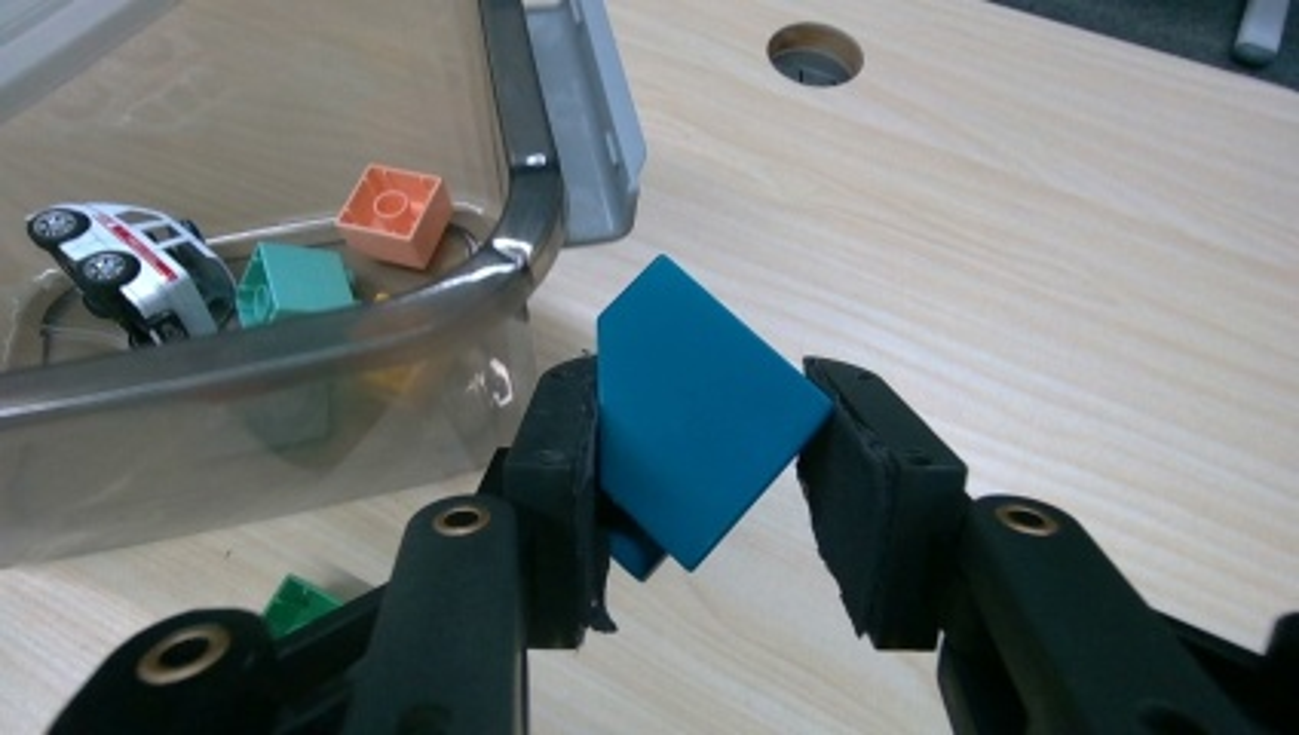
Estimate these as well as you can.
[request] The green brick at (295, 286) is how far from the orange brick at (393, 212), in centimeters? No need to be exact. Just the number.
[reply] 5
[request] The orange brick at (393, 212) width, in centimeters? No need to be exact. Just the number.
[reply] 4
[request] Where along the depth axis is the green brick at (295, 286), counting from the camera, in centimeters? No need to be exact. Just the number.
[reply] 24
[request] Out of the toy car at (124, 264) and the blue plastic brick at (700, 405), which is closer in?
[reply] blue plastic brick
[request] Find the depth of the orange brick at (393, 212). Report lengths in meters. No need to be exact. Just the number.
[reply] 0.26
